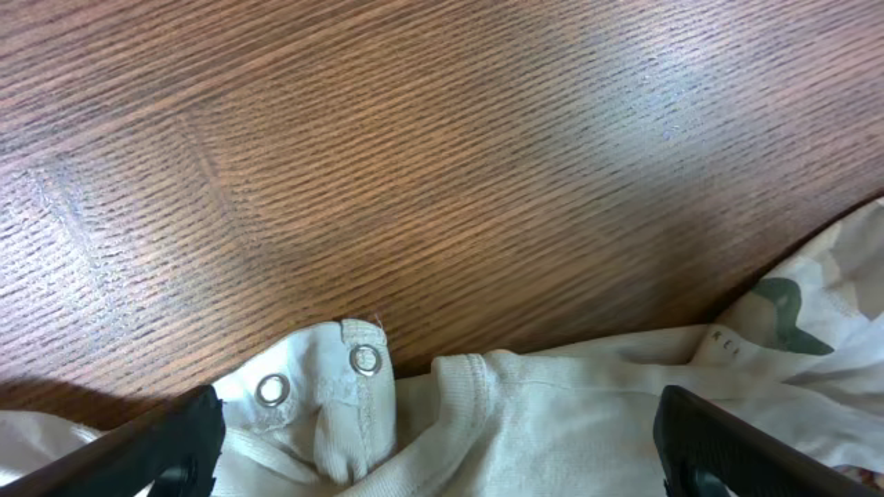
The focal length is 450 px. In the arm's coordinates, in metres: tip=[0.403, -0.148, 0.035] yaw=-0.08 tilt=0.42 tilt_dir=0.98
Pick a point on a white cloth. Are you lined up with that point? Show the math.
White cloth: pixel (511, 425)
Spot straight below the gripper: (408, 344)
Offset right in the picture ≈ 0.028 m
Offset up in the picture ≈ -0.021 m
Picture right, in the arm's axes = (cos(yaw), sin(yaw)) = (cos(-0.08), sin(-0.08)) = (0.997, -0.080)
Picture up, in the arm's axes = (-sin(yaw), cos(yaw)) = (0.080, 0.997)
Move = offset right × picture right + offset up × picture up = 0.028 × (0.997, -0.080) + (-0.021) × (0.080, 0.997) = (0.026, -0.023) m
Target = tip + move = (0.403, -0.148) + (0.026, -0.023) = (0.429, -0.171) m
Length of the move = √(0.026² + (-0.023)²) = 0.035 m
Lined up (within 0.02 m)? 0.035 ≥ 0.02, so no
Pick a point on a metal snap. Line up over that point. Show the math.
Metal snap: pixel (366, 365)
Spot straight below the gripper: (408, 344)
Offset right in the picture ≈ -0.014 m
Offset up in the picture ≈ -0.003 m
Picture right, in the arm's axes = (cos(yaw), sin(yaw)) = (cos(-0.08), sin(-0.08)) = (0.997, -0.080)
Picture up, in the arm's axes = (-sin(yaw), cos(yaw)) = (0.080, 0.997)
Move = offset right × picture right + offset up × picture up = -0.014 × (0.997, -0.080) + (-0.003) × (0.080, 0.997) = (-0.014, -0.002) m
Target = tip + move = (0.403, -0.148) + (-0.014, -0.002) = (0.389, -0.150) m
Length of the move = √((-0.014)² + (-0.002)²) = 0.014 m
Lined up before moving (within 0.02 m)? 0.014 < 0.02, so yes
